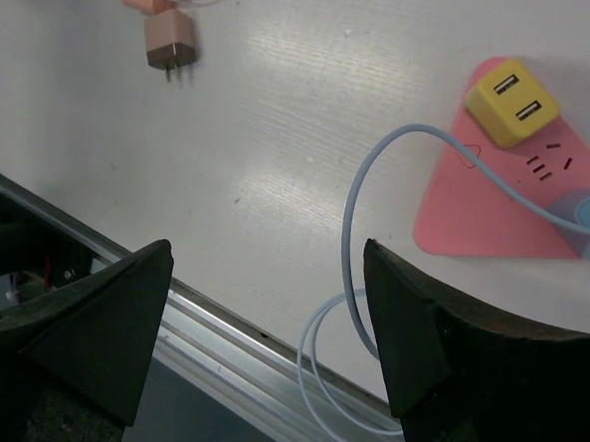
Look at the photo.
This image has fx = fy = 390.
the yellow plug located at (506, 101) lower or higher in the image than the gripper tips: Higher.
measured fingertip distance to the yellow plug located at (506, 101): 16 centimetres.
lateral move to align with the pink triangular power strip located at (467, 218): Right 13 centimetres.
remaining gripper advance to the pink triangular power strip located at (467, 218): 7 centimetres.
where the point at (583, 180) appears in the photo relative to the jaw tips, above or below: Above.
